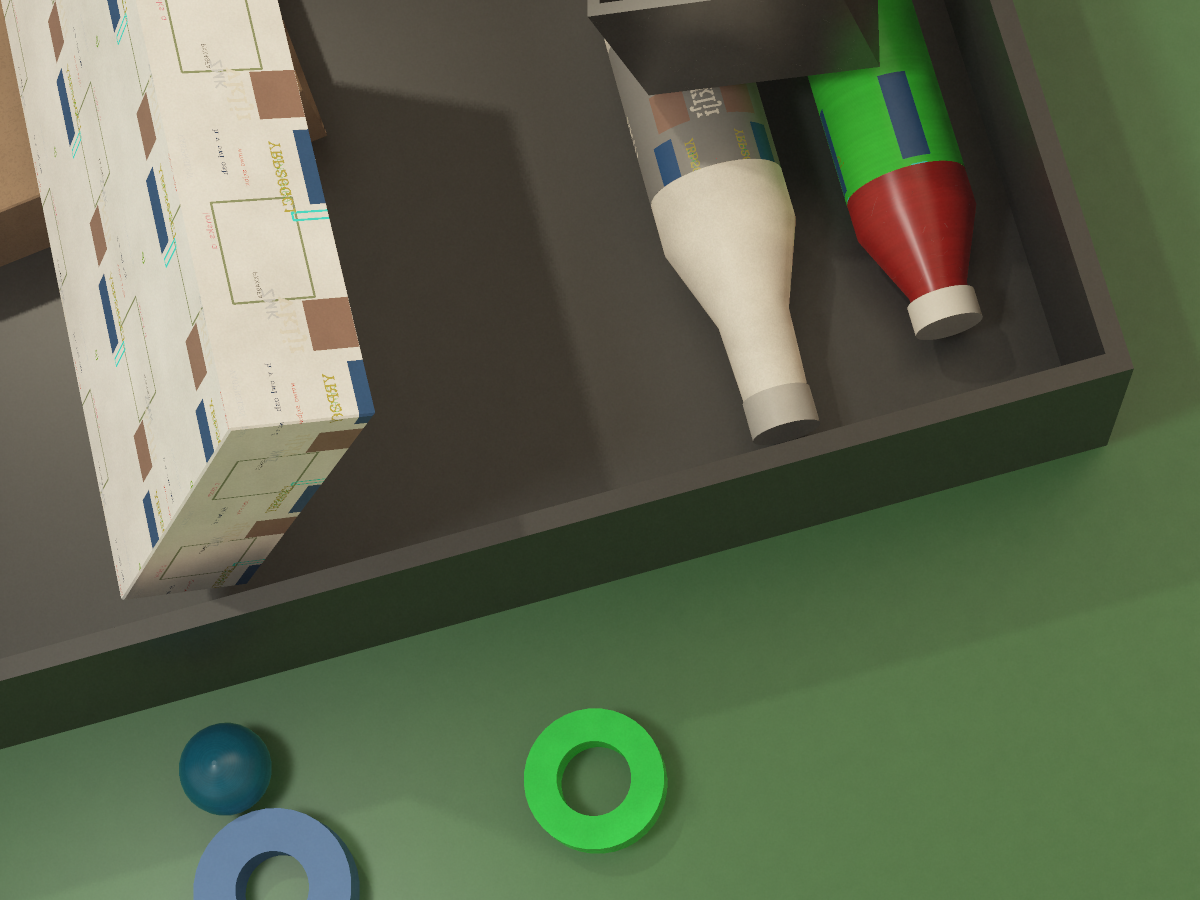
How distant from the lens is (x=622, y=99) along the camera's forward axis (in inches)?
45.31

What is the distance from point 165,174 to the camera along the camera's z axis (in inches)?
36.91

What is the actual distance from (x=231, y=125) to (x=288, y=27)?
0.932 feet

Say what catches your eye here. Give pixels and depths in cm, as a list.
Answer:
- ball (225,769): 109.3 cm

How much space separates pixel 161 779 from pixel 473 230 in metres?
0.284

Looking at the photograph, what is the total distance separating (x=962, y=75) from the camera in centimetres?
117.6

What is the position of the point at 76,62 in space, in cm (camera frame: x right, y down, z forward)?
(-21.0, -15.6, 103.6)

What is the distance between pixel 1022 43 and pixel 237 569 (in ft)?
1.270

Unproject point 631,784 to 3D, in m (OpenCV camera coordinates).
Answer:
(0.013, 0.142, 1.094)

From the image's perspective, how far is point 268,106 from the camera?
3.125 ft

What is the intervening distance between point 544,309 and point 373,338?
79 mm

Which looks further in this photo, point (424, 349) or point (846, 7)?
point (424, 349)

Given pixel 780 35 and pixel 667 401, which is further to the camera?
pixel 667 401

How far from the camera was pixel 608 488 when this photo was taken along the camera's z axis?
3.753 feet

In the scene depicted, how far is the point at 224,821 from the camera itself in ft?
3.697

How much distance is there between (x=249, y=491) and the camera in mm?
969

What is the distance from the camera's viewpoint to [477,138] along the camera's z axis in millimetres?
1192
